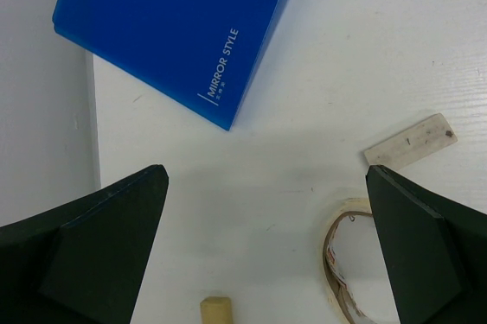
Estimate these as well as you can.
Query: If the blue folder at [177, 3] were moved across to the opposite side of the gripper, which way would it go in the image, left or right?
Result: right
Query: If I drag the beige tape roll at [355, 320] straight toward the small yellow eraser at [216, 309], which way does it move in the image, right or left?
Result: left
Query: If this shot were displayed unmirrored, unlike a selfie preview, is the blue folder at [177, 3] on the left or right of the beige tape roll at [355, 320]?
Result: left
